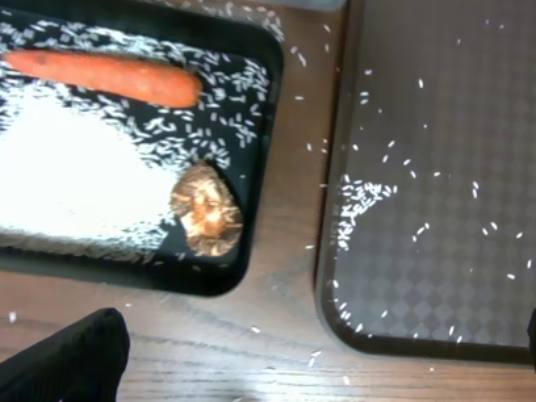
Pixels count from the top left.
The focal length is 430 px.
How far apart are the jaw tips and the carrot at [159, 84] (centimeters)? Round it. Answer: ~25cm
